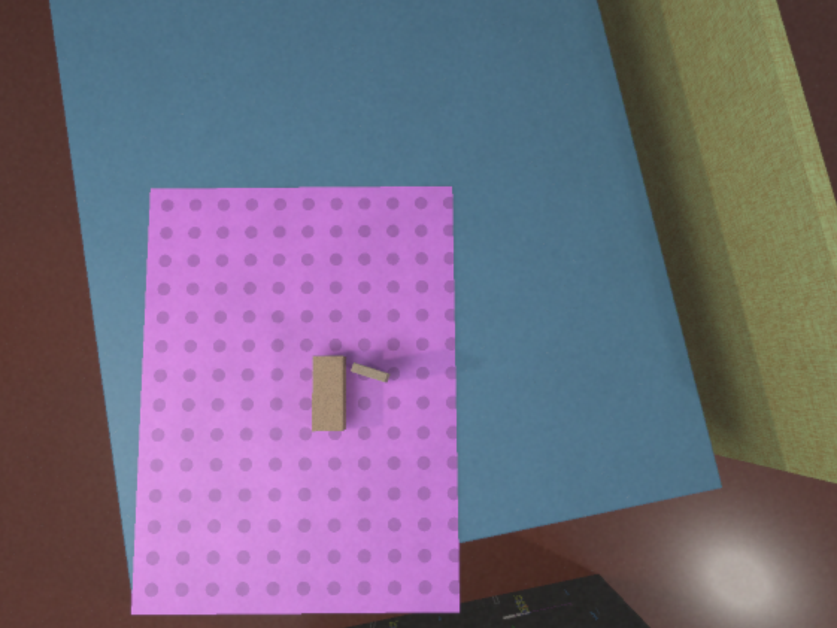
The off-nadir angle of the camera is 6°.
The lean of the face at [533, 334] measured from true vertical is 90°.
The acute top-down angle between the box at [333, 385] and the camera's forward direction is 4°.
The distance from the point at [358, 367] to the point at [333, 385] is 52 millimeters.
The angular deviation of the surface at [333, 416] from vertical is 90°.
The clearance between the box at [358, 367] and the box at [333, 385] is 11 millimeters.
